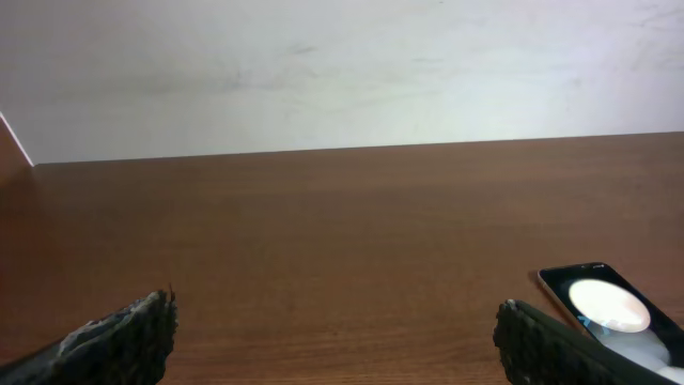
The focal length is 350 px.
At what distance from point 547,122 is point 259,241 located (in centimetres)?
53.5

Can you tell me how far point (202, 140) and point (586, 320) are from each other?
0.580m

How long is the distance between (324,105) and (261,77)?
10.9 centimetres

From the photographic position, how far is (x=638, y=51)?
0.553 m

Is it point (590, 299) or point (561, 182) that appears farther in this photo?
point (561, 182)

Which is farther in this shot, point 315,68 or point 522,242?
point 315,68

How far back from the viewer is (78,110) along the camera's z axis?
56.7 cm

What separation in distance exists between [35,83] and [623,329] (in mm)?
810

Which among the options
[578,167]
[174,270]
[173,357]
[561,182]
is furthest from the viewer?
[578,167]

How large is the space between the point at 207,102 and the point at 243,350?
42.3 centimetres

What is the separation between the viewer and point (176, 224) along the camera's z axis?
43.7 cm

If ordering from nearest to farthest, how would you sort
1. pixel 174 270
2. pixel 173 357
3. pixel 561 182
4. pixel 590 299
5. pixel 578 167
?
pixel 173 357, pixel 590 299, pixel 174 270, pixel 561 182, pixel 578 167

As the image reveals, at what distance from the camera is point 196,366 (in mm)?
268

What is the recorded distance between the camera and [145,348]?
8.2cm

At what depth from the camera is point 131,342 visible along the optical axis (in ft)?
0.253

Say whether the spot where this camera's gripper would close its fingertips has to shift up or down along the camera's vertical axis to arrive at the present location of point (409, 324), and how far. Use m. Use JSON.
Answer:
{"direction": "down", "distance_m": 0.078}

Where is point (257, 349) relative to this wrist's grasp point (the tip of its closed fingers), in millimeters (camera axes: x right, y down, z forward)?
(-68, 92, 184)

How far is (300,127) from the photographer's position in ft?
1.960

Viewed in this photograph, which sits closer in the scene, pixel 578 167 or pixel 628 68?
pixel 578 167

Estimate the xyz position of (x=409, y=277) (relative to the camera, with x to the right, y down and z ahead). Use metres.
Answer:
(0.066, 0.083, 0.340)

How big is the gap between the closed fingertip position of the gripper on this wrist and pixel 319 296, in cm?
23.9

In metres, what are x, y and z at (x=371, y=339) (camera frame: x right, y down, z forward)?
(0.023, 0.119, 0.282)

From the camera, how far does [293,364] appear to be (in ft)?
0.874

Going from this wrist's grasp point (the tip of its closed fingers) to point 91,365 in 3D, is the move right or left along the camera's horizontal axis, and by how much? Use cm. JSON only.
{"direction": "left", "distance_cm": 4.7}

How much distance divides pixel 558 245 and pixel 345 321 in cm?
24.7

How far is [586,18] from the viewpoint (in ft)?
1.730

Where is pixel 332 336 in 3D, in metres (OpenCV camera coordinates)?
(-0.008, 0.119, 0.287)
